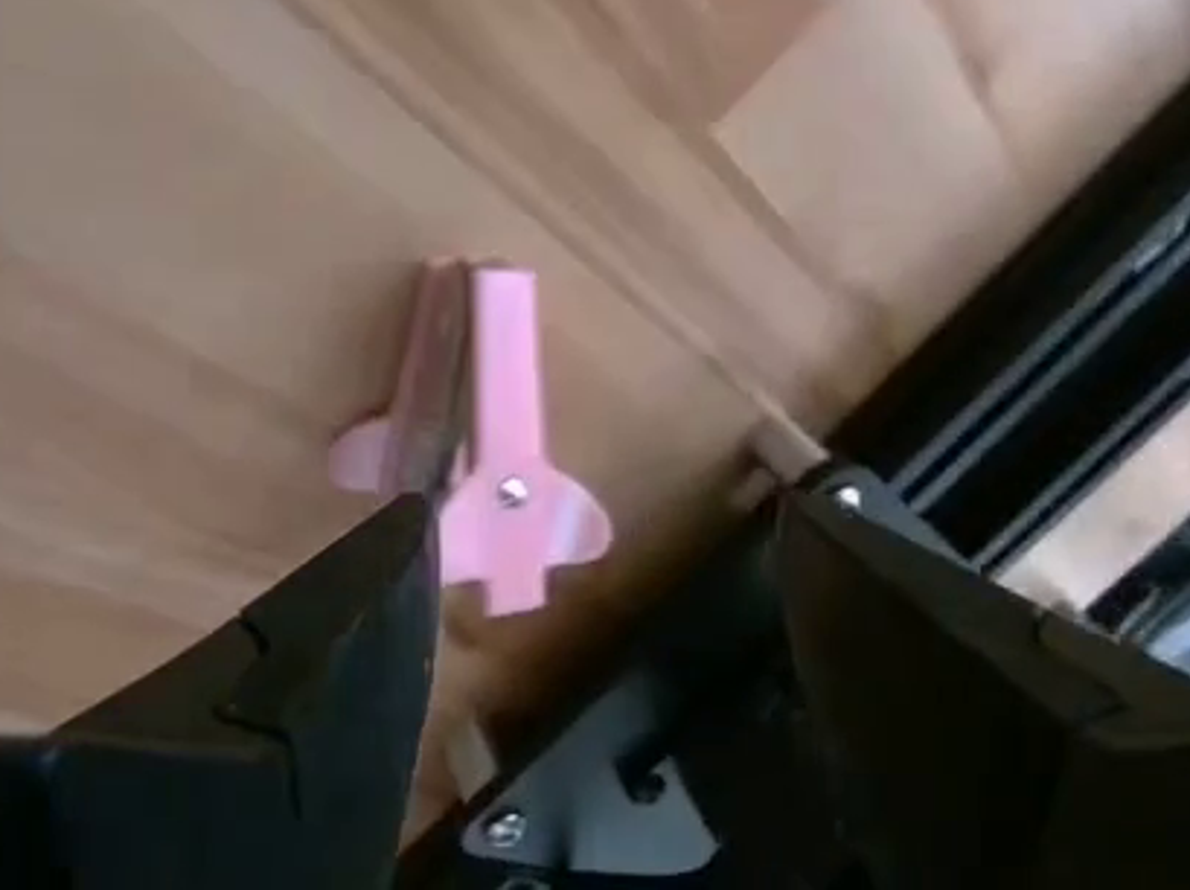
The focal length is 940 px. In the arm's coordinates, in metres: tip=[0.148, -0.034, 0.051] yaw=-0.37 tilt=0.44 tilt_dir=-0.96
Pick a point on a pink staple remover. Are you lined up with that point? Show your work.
Pink staple remover: at (487, 443)
Spot straight below the gripper: (487, 318)
Error right in the image ≈ -0.004 m
Error up in the image ≈ -0.015 m
Image right, in the arm's axes = (cos(yaw), sin(yaw)) = (cos(-0.37), sin(-0.37)) = (0.932, -0.362)
Image up, in the arm's axes = (-sin(yaw), cos(yaw)) = (0.362, 0.932)
Move = error right · image right + error up · image up = -0.004 · (0.932, -0.362) + (-0.015) · (0.362, 0.932) = (-0.009, -0.013) m
Goal = tip + move = (0.148, -0.034) + (-0.009, -0.013) = (0.139, -0.047) m
Length of the move = √((-0.009)² + (-0.013)²) = 0.016 m
Lined up (within 0.02 m)? 0.016 < 0.02, so yes
